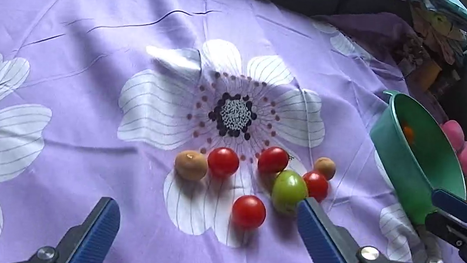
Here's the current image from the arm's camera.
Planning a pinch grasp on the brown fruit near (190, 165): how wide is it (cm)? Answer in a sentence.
The real-world width of the brown fruit near (190, 165) is close to 2.7 centimeters.
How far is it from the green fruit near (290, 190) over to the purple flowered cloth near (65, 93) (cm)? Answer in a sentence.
distance from the green fruit near (290, 190) to the purple flowered cloth near (65, 93) is roughly 22.8 centimeters
